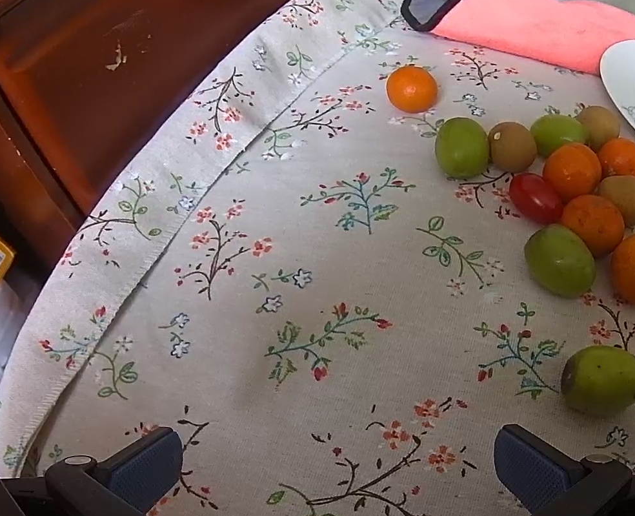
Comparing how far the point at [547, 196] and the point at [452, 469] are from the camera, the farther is the point at [547, 196].
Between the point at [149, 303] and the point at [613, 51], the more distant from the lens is the point at [613, 51].
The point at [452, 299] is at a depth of 211 mm.
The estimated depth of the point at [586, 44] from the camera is 307 mm.
